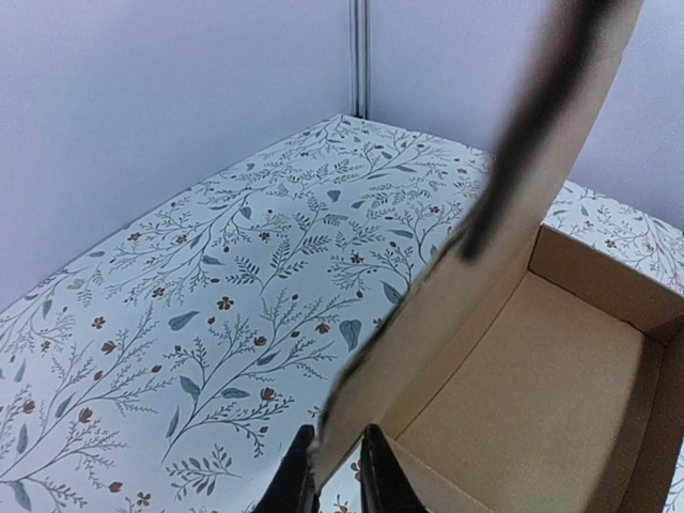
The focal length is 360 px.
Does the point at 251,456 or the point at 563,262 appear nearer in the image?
the point at 251,456

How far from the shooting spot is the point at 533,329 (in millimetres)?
294

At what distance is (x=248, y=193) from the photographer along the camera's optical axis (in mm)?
494

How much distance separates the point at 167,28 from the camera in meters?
0.379

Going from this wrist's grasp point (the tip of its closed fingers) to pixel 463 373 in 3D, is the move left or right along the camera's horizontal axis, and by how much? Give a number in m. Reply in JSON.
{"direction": "right", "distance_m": 0.099}

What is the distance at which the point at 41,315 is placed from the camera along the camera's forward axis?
1.050ft

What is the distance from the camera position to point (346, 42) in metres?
0.666

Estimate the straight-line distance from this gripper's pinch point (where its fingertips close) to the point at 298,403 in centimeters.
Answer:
18.1

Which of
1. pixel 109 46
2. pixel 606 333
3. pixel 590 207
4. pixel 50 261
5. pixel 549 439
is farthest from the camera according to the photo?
pixel 590 207

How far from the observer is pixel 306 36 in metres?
0.578

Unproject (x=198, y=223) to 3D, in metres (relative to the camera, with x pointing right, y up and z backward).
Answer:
(-0.181, 0.034, -0.444)

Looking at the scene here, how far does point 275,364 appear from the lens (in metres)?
0.287

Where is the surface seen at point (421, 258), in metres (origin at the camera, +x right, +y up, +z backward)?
(0.089, -0.008, -0.384)

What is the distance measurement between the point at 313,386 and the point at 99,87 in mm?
411

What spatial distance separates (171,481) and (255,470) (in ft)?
0.210

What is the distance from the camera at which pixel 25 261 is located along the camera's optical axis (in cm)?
33.7

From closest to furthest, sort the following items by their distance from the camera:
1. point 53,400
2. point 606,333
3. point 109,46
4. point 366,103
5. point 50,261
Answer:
point 53,400 → point 606,333 → point 109,46 → point 50,261 → point 366,103

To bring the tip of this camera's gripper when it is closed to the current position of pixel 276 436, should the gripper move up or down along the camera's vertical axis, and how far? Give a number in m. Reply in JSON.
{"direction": "down", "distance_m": 0.082}

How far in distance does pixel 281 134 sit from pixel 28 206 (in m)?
0.438

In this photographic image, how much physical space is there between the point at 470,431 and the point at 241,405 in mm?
173

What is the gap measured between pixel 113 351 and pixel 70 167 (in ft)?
0.772

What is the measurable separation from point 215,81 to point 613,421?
2.036 ft

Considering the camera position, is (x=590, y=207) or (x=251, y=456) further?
(x=590, y=207)

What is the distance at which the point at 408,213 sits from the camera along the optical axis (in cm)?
44.8

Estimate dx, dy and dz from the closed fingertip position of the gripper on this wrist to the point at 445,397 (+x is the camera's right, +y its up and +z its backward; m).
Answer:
(0.081, -0.059, -0.162)

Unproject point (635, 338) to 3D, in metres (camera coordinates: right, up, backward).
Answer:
(0.295, -0.087, -0.273)

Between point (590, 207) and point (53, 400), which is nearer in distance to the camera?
point (53, 400)
